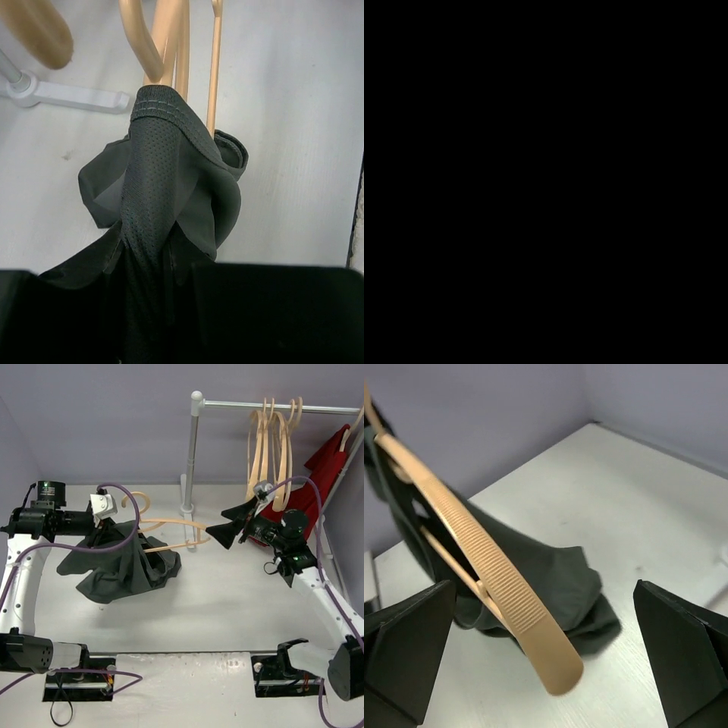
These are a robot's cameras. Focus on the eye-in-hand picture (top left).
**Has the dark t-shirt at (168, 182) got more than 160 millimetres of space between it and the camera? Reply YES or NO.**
NO

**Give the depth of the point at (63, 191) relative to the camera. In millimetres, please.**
Maybe 457 millimetres.

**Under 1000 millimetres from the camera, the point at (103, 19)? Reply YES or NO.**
YES

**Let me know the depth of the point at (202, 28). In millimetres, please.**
Looks like 518 millimetres.

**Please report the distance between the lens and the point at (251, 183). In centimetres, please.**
It's 45.2 centimetres away.

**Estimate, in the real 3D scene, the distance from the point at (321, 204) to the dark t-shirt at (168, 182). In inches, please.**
Estimated: 15.5 inches.

